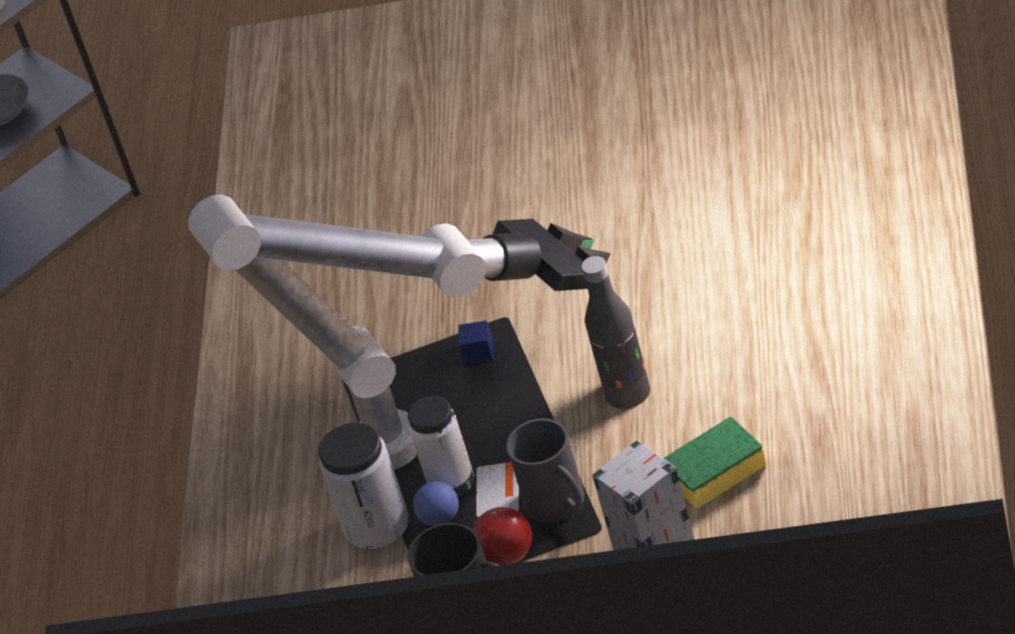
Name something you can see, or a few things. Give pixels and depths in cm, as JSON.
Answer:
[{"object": "box", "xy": [641, 499], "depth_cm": 433.7}, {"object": "sponge", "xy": [716, 461], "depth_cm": 454.7}]

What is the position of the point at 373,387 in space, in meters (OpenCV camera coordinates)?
(-0.168, 0.089, 4.606)

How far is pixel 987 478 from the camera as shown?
4485 mm

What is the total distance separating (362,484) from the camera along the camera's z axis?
14.838ft

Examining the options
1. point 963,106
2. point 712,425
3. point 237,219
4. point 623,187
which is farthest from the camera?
point 963,106

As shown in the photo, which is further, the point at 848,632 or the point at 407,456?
the point at 407,456

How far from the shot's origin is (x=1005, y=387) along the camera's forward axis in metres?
5.61

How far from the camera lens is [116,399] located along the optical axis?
6.00m

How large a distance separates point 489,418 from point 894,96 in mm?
756

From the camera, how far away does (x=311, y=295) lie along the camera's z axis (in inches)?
176.92

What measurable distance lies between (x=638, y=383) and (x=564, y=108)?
1.982 feet

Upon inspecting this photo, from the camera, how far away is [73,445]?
5.94 metres

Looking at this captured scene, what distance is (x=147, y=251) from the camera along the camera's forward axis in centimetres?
624.3

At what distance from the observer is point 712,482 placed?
178.56 inches

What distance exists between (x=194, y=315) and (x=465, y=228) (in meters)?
1.20

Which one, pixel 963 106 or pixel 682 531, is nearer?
pixel 682 531

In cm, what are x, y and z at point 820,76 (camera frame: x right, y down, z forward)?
(43.3, -33.3, 507.4)

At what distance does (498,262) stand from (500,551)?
0.36 metres
